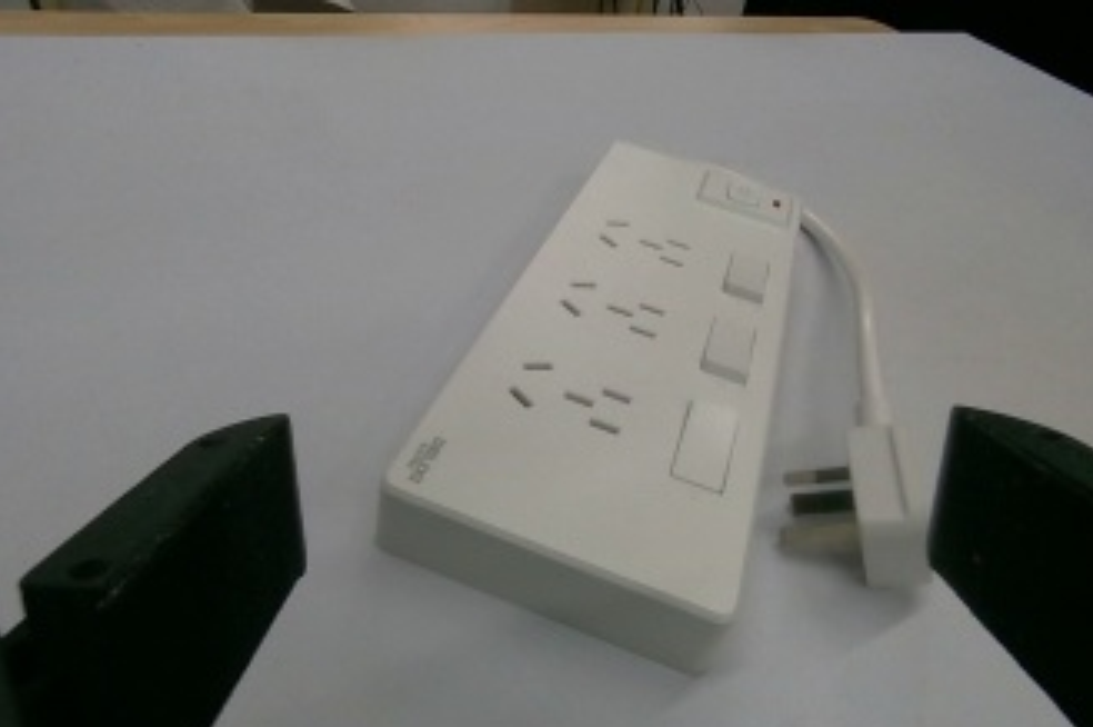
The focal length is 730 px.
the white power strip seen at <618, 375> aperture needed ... 84 mm
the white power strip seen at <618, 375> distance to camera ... 205 mm
